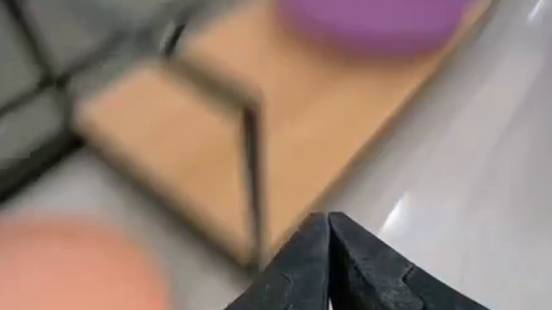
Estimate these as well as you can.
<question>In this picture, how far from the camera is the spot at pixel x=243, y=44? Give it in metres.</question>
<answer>0.357 m</answer>
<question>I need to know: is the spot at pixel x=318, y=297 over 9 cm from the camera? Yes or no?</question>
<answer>no</answer>
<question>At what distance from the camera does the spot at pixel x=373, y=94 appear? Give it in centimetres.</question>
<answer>32.1 cm</answer>
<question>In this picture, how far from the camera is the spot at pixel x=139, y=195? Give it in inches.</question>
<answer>13.0 in</answer>
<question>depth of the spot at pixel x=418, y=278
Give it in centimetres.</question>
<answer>6.7 cm</answer>
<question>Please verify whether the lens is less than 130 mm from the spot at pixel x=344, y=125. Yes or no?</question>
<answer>no</answer>
